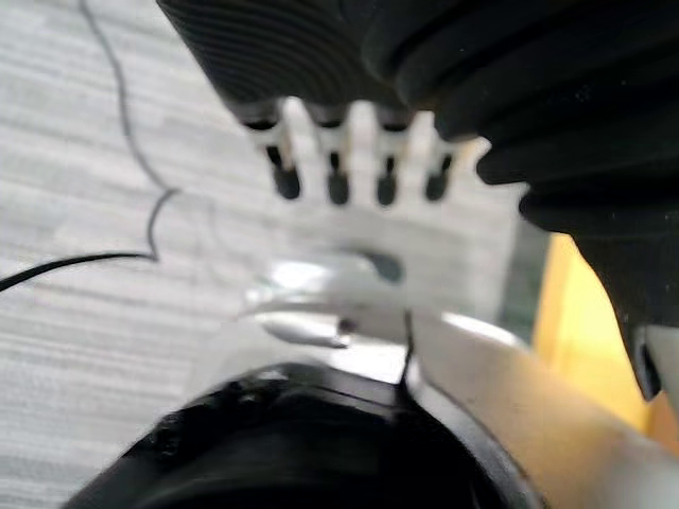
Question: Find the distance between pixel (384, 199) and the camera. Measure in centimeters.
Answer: around 20.6 cm

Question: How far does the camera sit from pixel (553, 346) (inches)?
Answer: around 16.4 in

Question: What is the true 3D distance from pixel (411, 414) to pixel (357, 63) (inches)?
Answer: around 4.0 in

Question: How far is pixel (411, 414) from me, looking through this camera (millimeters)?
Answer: around 103 mm

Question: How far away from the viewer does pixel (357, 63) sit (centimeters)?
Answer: around 7.6 cm

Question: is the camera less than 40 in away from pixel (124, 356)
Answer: yes

